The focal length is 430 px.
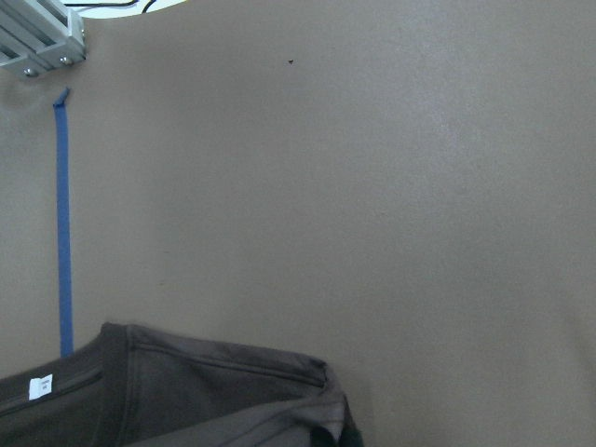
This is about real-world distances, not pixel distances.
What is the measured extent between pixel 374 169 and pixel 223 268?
116mm

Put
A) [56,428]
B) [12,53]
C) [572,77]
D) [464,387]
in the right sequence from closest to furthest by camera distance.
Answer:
[464,387]
[572,77]
[56,428]
[12,53]

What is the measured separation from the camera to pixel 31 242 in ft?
1.045

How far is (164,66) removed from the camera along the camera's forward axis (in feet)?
1.071

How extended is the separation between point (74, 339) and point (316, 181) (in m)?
0.196

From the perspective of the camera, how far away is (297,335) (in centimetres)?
26.0

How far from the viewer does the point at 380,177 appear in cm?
27.1

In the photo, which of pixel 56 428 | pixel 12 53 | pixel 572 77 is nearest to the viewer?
pixel 572 77

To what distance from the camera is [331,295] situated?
26.1 cm

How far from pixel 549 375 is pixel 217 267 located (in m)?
0.200

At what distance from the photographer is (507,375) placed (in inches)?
9.09

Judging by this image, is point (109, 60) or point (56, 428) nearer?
point (56, 428)

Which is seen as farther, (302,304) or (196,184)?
(196,184)

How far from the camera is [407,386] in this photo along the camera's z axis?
241mm

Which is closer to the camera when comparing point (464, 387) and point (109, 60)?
point (464, 387)

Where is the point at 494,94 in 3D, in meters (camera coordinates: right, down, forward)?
(0.121, -0.079, 0.267)

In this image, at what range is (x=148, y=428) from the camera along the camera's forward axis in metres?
0.265

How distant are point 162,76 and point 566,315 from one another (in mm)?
309

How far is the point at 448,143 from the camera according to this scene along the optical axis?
0.875 feet

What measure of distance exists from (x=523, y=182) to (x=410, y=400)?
0.141 m

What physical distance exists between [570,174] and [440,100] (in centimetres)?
8.7

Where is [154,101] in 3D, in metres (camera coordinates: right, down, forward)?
(-0.108, -0.090, 0.322)

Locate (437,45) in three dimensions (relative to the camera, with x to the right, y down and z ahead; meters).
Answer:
(0.091, -0.116, 0.283)
